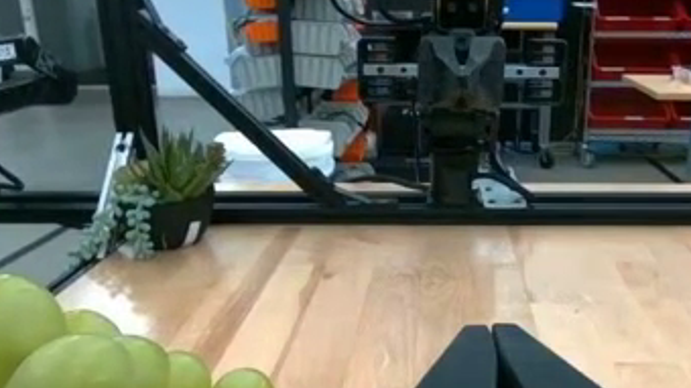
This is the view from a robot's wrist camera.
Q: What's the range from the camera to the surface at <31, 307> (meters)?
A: ~0.115 meters
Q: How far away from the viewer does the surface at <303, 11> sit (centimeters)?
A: ~278.6 centimeters
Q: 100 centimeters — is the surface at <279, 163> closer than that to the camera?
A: yes
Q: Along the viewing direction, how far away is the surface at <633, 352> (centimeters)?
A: ~45.1 centimeters
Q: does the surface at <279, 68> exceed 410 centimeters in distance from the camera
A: no
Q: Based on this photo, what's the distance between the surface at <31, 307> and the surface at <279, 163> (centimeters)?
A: ~64.9 centimeters
